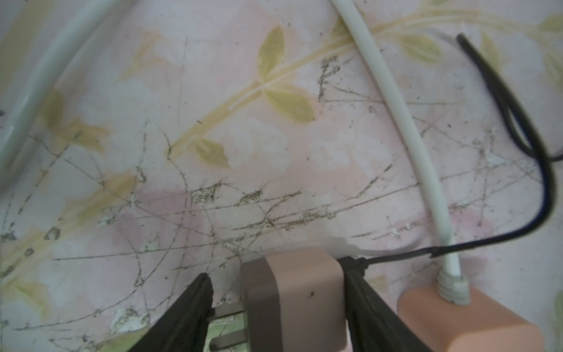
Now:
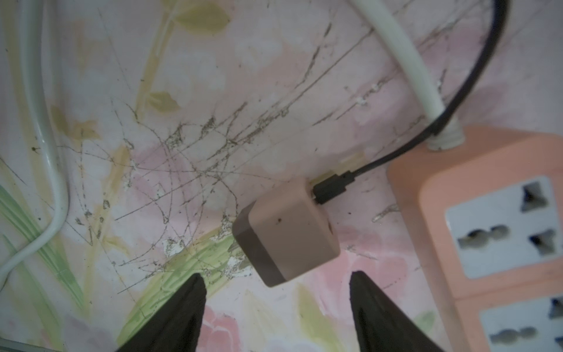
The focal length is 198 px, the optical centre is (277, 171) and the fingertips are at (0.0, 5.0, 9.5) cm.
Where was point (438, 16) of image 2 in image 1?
[459, 196]
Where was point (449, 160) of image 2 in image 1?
[464, 320]
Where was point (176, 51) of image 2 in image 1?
[251, 116]
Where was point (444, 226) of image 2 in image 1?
out of view
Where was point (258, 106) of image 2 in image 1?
[309, 200]
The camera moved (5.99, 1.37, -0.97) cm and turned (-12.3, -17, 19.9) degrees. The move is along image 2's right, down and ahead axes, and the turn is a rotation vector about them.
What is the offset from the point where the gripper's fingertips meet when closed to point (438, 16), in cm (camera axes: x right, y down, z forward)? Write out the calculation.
In image 1: (459, 196)
Lens distortion: small
With the camera's turn undone = (459, 196) rotated by (12.3, 17, -19.9) degrees = (613, 46)
Shift in x = 613 - 438 = 175 px
Pixels from centre = 613 - 277 = 336 px
Depth = (focal length * move right - pixels from centre * move ahead) / shift = (198 * 5.99 - 336 * (-0.97)) / 175 = (1186.02 - (-325.92)) / 175 = 1511.94 / 175 = 8.6 cm
Right of the camera ≈ 7.0 cm
Down from the camera ≈ -6.3 cm
From the fingertips = (right, down, depth) - fingertips = (7.0, -6.3, 8.6) - (0.0, 5.0, 9.5) = (7.0, -11.3, -0.9) cm
Would the fingertips close on that exact spot? no
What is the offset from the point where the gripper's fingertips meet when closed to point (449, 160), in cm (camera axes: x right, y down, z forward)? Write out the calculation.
In image 1: (464, 320)
Lens distortion: small
With the camera's turn undone = (464, 320) rotated by (12.3, 17, -19.9) degrees = (639, 211)
Shift in x = 639 - 449 = 190 px
Pixels from centre = 639 - 277 = 362 px
Depth = (focal length * move right - pixels from centre * move ahead) / shift = (198 * 5.99 - 362 * (-0.97)) / 190 = (1186.02 - (-351.14)) / 190 = 1537.16 / 190 = 8.1 cm
Right of the camera = (x - centre x) * depth / focal length = (449 - 277) * 8.1 / 198 = 7.0 cm
Down from the camera = (y - centre y) * depth / focal length = (160 - 171) * 8.1 / 198 = -0.4 cm
From the fingertips = (right, down, depth) - fingertips = (7.0, -0.4, 8.1) - (0.0, 5.0, 9.5) = (7.0, -5.4, -1.4) cm
Would the fingertips close on that exact spot? no
